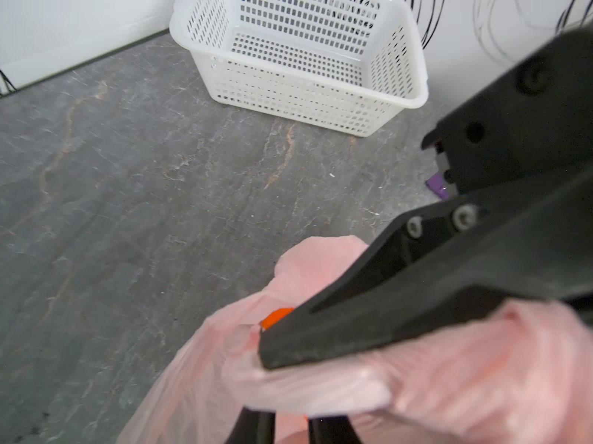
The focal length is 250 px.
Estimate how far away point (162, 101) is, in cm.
38.4
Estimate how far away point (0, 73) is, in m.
0.349
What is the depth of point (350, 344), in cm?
5.4
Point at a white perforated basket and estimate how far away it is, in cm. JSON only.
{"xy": [320, 62], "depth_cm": 49.7}
